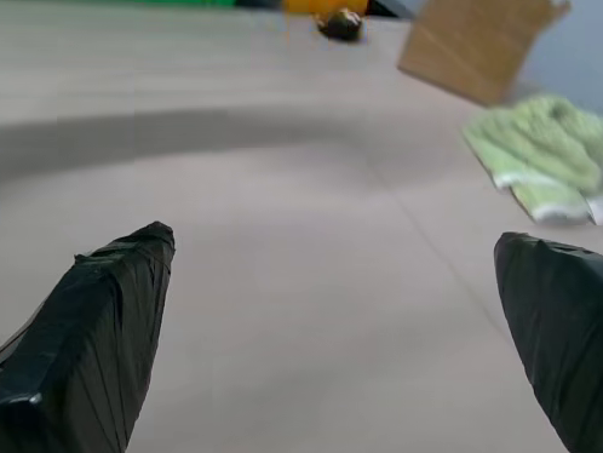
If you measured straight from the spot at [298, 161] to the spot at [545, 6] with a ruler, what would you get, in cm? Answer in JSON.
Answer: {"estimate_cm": 33.6}
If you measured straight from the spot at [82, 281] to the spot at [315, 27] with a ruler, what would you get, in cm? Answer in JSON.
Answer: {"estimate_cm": 64.1}
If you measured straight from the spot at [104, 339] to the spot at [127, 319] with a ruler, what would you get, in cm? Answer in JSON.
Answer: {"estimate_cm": 0.9}
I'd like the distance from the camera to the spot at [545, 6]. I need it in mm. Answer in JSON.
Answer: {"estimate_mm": 506}
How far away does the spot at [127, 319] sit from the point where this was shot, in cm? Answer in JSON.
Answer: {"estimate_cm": 7.5}
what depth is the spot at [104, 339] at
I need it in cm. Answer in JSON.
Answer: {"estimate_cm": 6.5}
